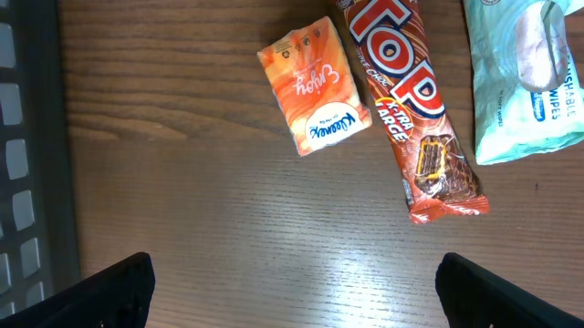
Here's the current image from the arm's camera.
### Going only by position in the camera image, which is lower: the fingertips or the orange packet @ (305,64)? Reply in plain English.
The fingertips are lower in the camera image.

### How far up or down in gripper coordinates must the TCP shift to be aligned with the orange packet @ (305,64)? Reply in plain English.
In the tool frame, the vertical correction needed to align with the orange packet @ (305,64) is 4.7cm up.

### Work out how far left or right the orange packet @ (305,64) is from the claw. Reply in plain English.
The side-to-side move that centers the gripper on the orange packet @ (305,64) is 0.7cm to the right.

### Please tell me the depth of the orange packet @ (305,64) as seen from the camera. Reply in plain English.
The distance from the camera to the orange packet @ (305,64) is 18.3cm.

